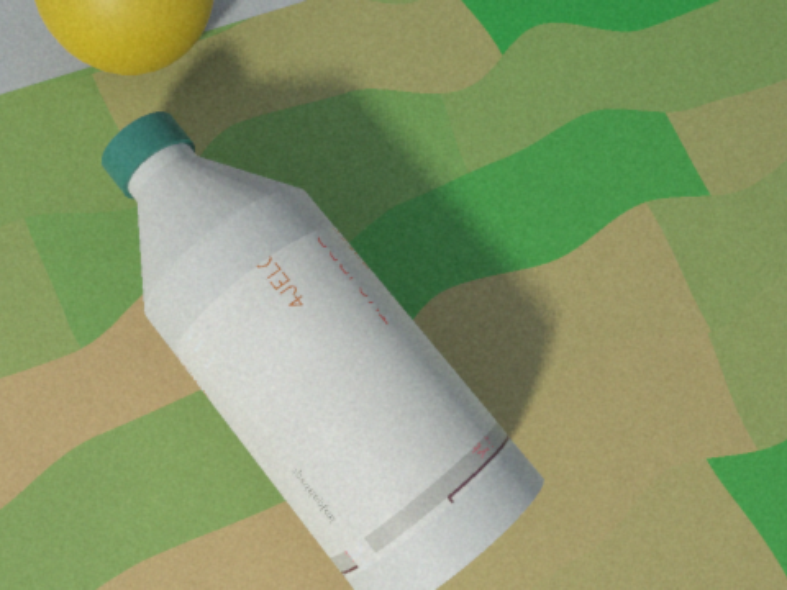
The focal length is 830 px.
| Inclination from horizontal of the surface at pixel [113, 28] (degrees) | 65° |
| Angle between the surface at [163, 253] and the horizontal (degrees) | 52° |
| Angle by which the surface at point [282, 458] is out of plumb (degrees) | 29° |
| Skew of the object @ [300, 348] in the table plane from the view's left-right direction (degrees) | 50° |
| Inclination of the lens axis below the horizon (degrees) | 69° |
